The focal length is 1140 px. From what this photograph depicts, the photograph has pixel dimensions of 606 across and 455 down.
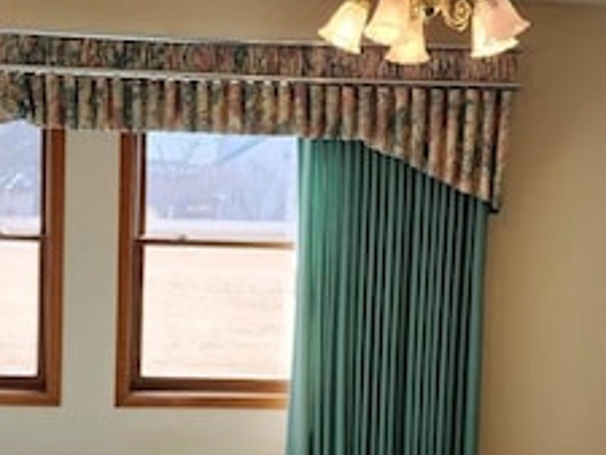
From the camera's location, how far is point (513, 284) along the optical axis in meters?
4.84

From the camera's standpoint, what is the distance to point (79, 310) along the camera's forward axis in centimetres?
465

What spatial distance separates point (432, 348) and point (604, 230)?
0.90 meters

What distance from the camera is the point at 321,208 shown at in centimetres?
462

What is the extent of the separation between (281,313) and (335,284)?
0.35 metres

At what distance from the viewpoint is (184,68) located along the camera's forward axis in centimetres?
444

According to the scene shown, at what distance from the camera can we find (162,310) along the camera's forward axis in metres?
4.82

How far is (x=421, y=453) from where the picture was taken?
4706mm

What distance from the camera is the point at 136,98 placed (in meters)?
4.42

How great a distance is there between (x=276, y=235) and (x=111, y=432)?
108 cm

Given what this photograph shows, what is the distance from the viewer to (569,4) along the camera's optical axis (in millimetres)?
4763

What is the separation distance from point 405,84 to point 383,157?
304 millimetres

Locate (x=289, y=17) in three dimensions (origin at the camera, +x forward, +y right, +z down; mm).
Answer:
(4637, -59, -842)

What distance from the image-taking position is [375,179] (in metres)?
4.63

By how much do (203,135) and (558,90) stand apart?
4.86 feet

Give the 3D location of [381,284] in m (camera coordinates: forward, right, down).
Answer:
(4.66, 0.31, 0.23)

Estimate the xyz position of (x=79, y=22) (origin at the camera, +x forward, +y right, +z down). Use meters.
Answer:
(4.52, -0.89, -0.81)

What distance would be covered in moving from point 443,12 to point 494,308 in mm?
2187
